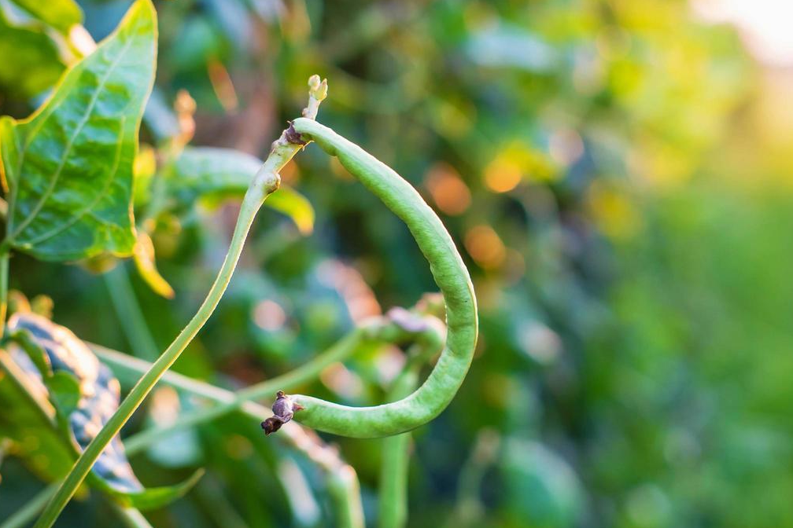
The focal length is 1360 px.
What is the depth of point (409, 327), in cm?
37.9
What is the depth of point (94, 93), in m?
0.34
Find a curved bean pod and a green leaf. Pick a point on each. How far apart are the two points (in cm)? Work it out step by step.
Curved bean pod: pixel (443, 279), depth ≈ 29.4 cm
Green leaf: pixel (81, 149), depth ≈ 34.3 cm
Difference in the image plane ≈ 10.0 cm
Depth difference = 34.3 - 29.4 = 4.9 cm
Distance = sqrt(difference in the image plane^2 + depth difference^2) = sqrt(10.0^2 + 4.9^2) = 11.1 cm
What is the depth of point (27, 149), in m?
0.35
